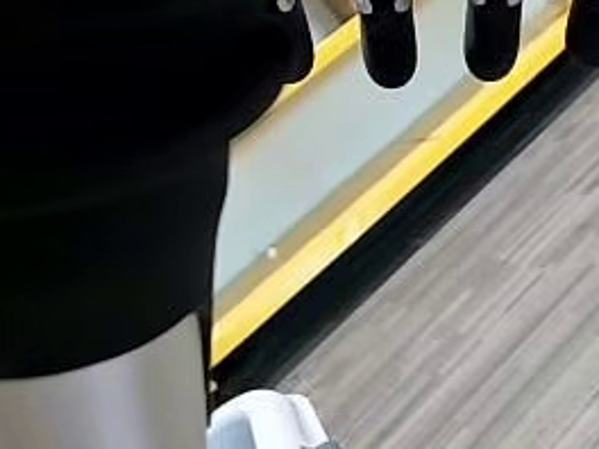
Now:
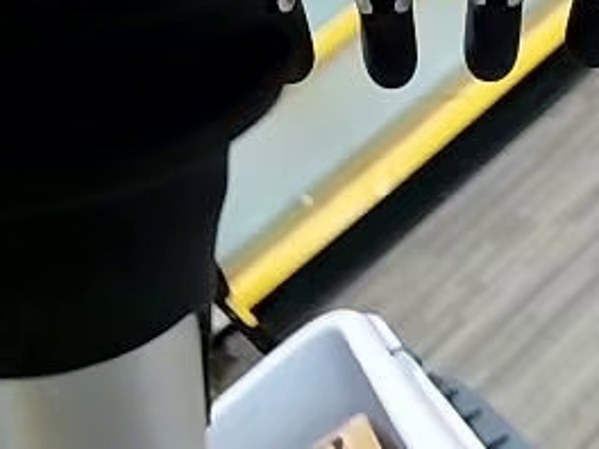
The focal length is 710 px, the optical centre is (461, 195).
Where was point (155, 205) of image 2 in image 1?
on the gripper
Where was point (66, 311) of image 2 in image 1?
on the gripper
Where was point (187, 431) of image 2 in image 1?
on the gripper
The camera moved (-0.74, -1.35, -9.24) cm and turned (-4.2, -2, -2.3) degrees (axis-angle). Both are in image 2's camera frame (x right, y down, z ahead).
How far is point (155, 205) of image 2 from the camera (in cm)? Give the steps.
Match in image 1: it moves with the camera, so can't triangulate
Depth by eye ≈ 5.9 cm
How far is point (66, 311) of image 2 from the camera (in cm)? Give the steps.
Match in image 1: it moves with the camera, so can't triangulate
Depth by eye ≈ 5.9 cm
